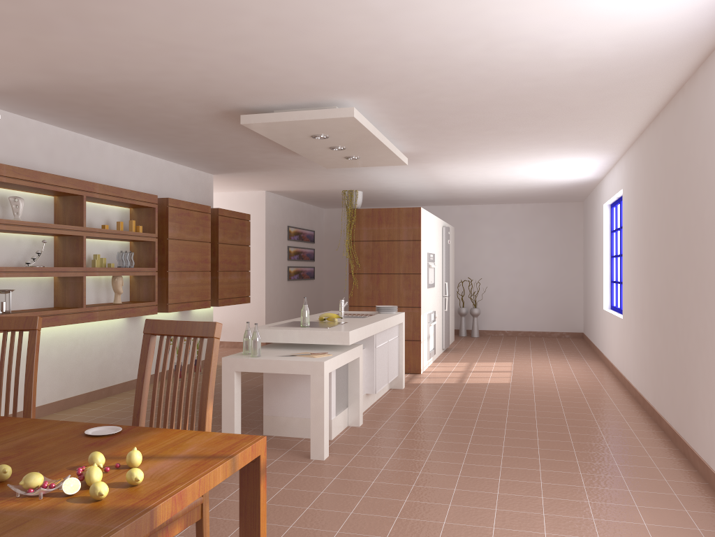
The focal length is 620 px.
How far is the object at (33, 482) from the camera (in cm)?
140.2
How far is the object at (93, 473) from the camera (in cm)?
144.3
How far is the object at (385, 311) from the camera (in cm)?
645.2
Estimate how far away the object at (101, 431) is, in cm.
192.8
